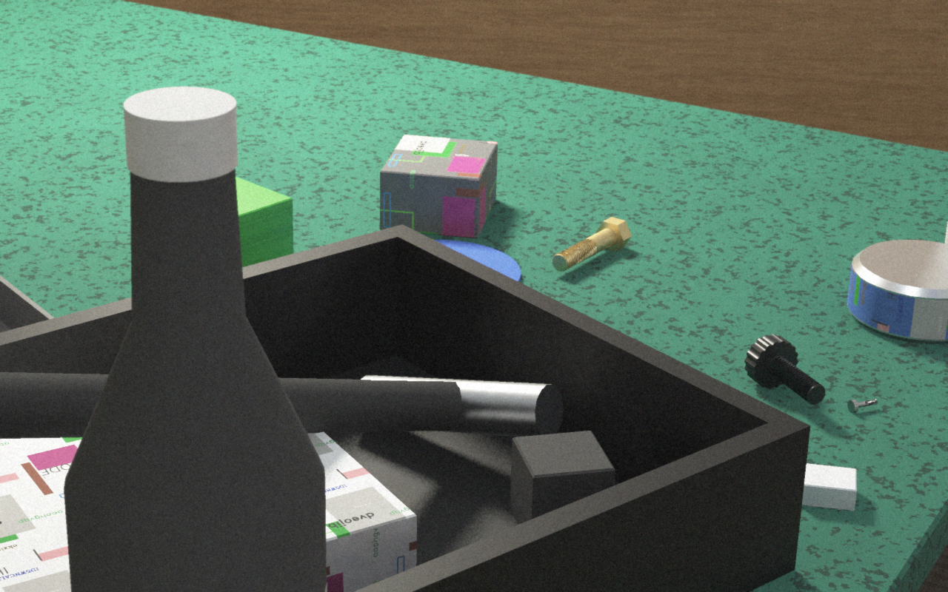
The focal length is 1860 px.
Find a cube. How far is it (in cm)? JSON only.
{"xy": [556, 472], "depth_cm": 84.8}
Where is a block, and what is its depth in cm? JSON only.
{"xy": [829, 487], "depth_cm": 90.3}
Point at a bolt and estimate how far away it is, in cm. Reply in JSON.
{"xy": [855, 405], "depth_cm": 99.8}
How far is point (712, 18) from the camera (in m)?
3.422
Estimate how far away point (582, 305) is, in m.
1.124
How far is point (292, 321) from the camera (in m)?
0.991
